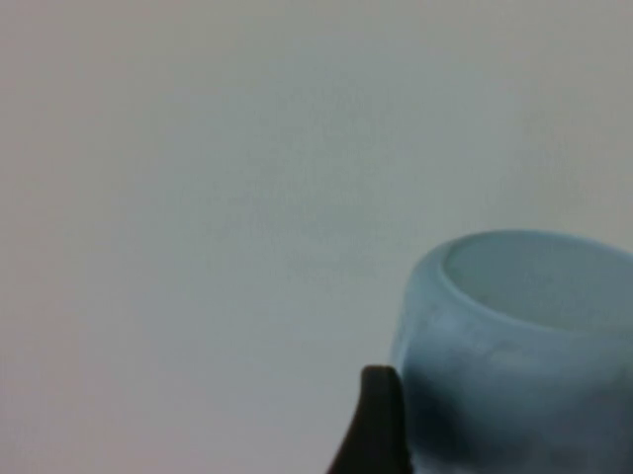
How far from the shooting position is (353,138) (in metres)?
0.26

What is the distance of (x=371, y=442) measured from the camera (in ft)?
0.29

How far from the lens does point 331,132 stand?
10.40 inches

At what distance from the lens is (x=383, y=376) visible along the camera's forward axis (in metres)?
0.11

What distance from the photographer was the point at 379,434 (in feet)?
0.29

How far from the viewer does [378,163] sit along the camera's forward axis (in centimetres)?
26.5

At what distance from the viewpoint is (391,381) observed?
10.7 cm

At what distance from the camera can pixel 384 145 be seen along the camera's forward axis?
0.26 m
